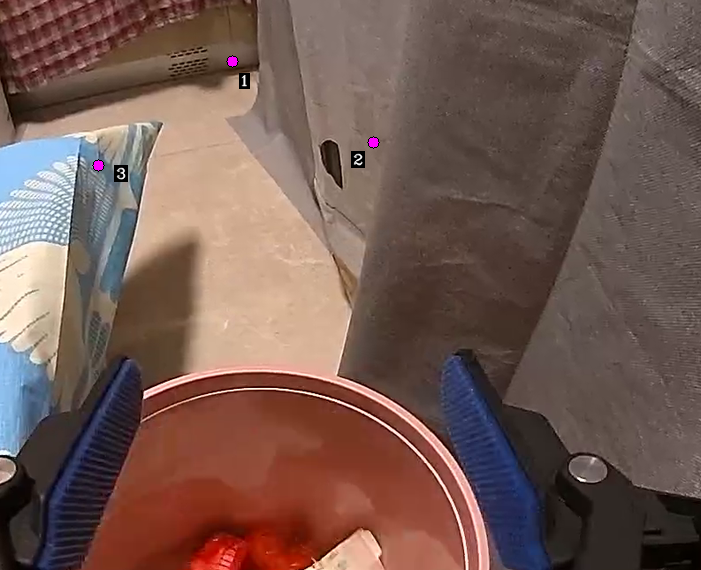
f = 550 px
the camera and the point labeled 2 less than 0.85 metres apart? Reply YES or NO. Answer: YES.
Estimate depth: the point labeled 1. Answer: 1.259 metres.
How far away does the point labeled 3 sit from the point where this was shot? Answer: 0.496 metres.
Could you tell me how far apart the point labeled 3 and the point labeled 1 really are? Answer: 0.882 metres.
